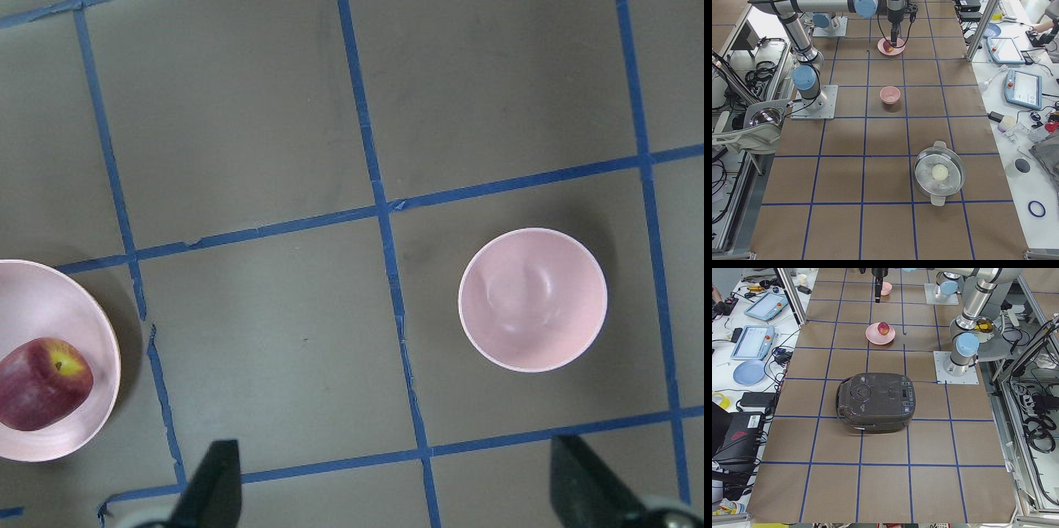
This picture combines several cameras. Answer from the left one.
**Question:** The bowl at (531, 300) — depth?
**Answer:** 45.5 centimetres.

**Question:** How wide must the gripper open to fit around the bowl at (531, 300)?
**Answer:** 11.6 centimetres.

